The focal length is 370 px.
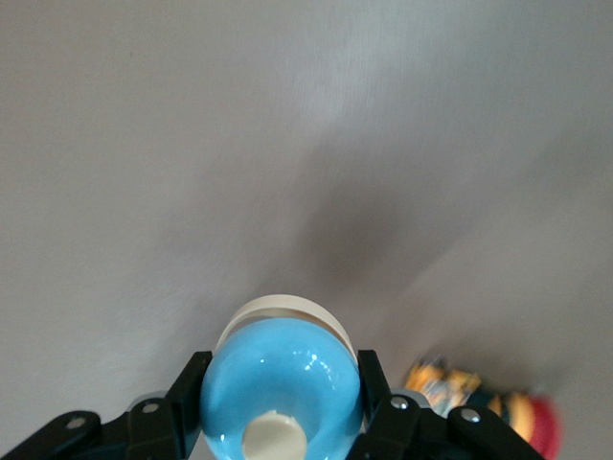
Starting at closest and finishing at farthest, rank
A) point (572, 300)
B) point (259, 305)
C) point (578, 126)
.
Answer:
point (259, 305) → point (578, 126) → point (572, 300)

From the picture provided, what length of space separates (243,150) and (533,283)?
0.578ft

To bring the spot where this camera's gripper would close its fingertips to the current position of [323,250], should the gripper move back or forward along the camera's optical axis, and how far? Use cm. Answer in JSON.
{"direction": "forward", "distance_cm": 4.5}

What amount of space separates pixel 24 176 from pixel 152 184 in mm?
75

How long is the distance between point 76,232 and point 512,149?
247mm

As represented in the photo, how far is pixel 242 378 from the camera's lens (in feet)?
0.40

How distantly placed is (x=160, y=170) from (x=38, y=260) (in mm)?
97

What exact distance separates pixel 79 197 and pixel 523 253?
0.25m

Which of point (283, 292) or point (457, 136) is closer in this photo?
point (457, 136)

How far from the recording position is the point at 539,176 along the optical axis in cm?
19.3

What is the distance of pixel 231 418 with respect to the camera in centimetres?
11.9

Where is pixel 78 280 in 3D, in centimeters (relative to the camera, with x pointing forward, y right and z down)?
(22.3, -14.0, 3.0)

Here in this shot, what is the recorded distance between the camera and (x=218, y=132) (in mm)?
197

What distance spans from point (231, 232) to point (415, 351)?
0.422 feet

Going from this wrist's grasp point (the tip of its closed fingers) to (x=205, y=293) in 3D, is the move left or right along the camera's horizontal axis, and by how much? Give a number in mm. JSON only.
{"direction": "left", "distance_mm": 50}

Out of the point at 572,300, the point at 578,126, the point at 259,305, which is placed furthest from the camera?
the point at 572,300

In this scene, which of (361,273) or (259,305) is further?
(361,273)

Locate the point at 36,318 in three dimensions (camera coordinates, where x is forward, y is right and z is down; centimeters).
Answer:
(23.0, -17.1, 5.5)

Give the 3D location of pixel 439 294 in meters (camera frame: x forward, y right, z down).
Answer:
(0.211, 0.074, 0.036)

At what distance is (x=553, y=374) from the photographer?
21.8cm

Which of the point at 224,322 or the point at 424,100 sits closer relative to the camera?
the point at 424,100

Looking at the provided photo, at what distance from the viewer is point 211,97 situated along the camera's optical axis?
0.634 ft

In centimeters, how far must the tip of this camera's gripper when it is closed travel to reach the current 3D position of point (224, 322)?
7.2

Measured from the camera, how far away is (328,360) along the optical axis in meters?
0.12

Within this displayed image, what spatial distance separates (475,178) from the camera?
0.638 ft

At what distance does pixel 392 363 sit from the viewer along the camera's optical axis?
8.77 inches

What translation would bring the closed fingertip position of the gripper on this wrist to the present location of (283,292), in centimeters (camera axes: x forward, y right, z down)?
(5.3, -0.4, -2.4)
